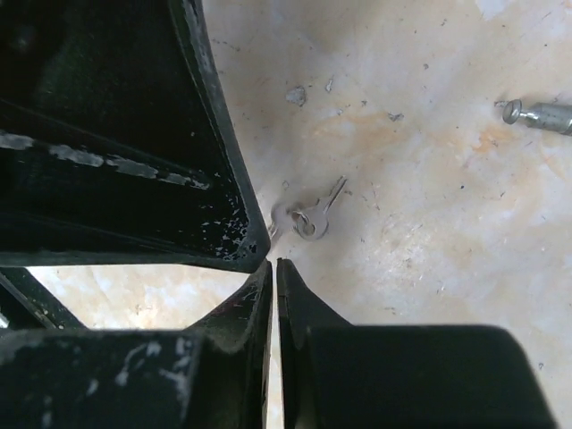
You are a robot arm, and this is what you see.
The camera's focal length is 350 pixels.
Estimate the distance that separates the spot at column 106, row 310 and the spot at column 250, row 290.
[A] 0.12 metres [B] 0.08 metres
A
Estimate the distance that separates the spot at column 96, row 317 and the spot at column 470, row 175.
[A] 0.34 metres [B] 0.20 metres
B
Estimate the distance that separates the spot at column 466, row 16 and the spot at column 483, row 333.
[A] 0.09 metres [B] 0.15 metres
B
Find which of the spot at column 553, row 128 and the spot at column 96, row 317 lies farther from the camera.
[A] the spot at column 96, row 317 [B] the spot at column 553, row 128
A
What is the distance between the camera and the spot at column 106, row 310?
[A] 0.31 metres [B] 0.19 metres [C] 0.11 metres
B
